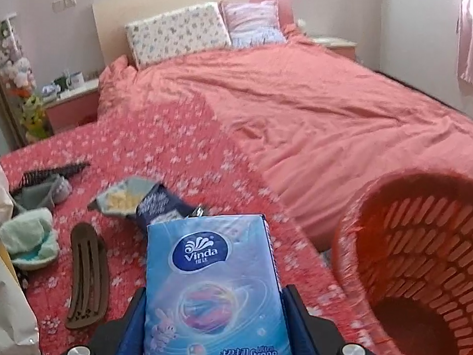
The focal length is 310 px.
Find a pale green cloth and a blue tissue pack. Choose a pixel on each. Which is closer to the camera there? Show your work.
Pale green cloth: at (28, 237), depth ≈ 23.9 cm
Blue tissue pack: at (217, 330), depth ≈ 9.5 cm
Comparison: 9.5 < 23.9
Answer: blue tissue pack
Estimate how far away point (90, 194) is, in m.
0.319
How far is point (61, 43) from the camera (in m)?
1.749
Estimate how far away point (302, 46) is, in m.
1.794
